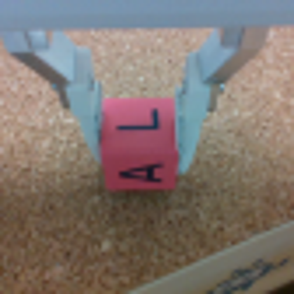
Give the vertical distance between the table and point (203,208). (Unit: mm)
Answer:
0 mm
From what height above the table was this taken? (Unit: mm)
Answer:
172 mm
